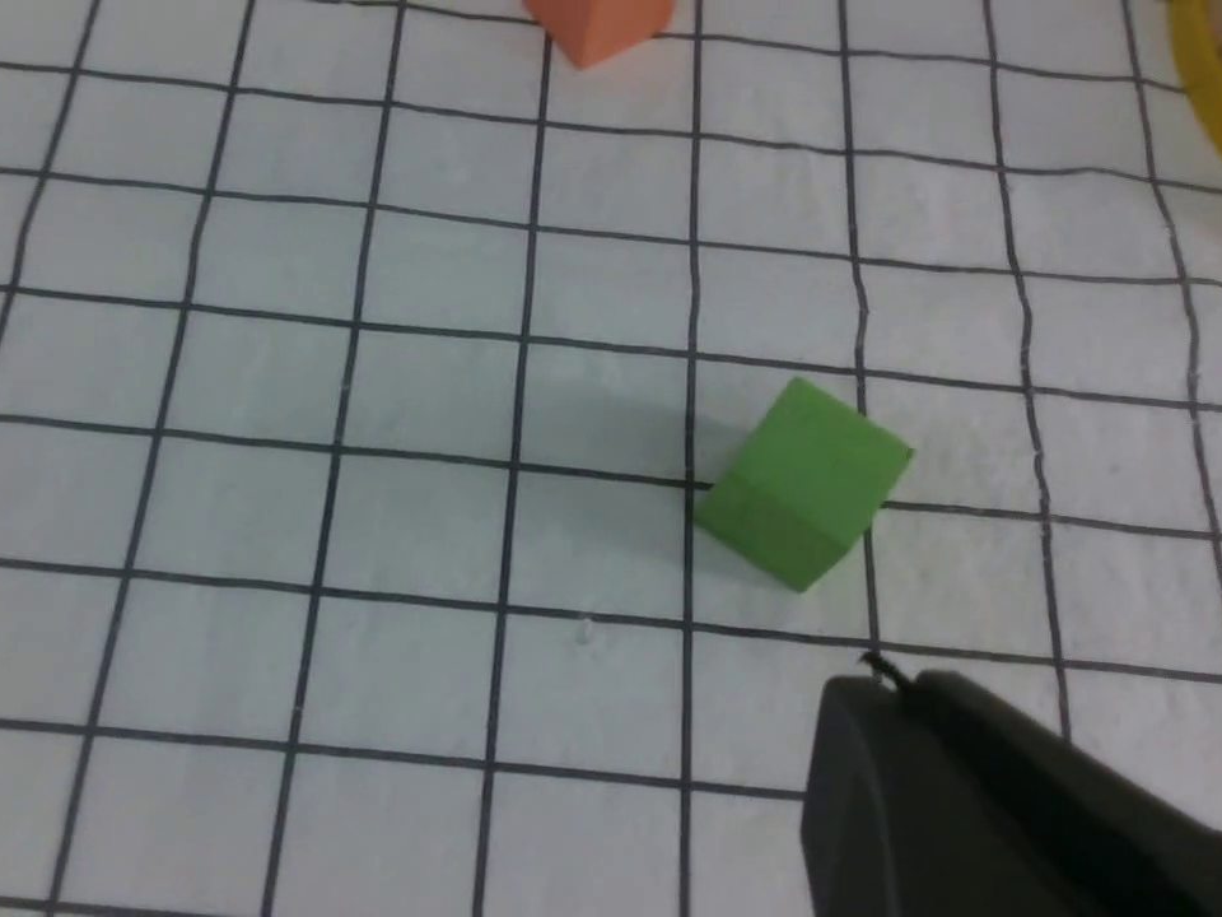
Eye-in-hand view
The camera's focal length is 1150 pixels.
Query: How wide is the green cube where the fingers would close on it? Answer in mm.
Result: 34 mm
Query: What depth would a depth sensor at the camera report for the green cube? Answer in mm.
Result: 272 mm
